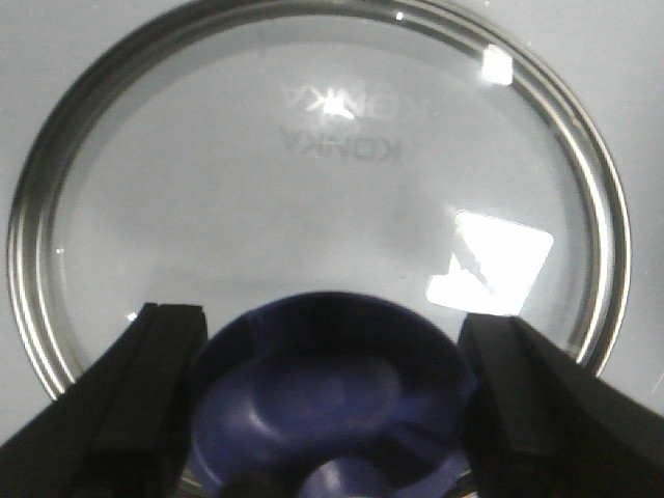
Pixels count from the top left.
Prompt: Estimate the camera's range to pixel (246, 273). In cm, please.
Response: 15.6

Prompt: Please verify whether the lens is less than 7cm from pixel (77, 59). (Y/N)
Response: N

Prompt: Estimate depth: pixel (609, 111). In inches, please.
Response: 5.5

